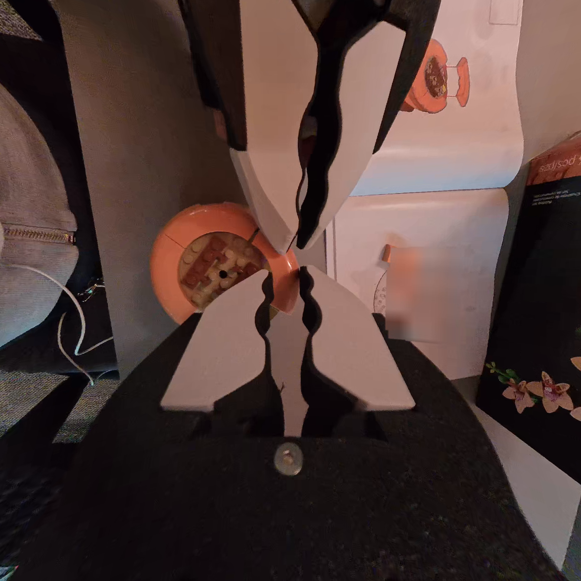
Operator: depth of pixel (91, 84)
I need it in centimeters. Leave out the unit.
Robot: 16.9
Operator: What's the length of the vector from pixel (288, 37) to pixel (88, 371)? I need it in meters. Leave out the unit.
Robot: 0.400
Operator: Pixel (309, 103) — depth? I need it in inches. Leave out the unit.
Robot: 3.4
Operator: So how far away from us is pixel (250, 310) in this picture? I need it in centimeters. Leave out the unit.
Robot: 9.4
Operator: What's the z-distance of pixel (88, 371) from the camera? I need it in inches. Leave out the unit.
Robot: 12.5
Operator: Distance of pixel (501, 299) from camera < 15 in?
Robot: yes
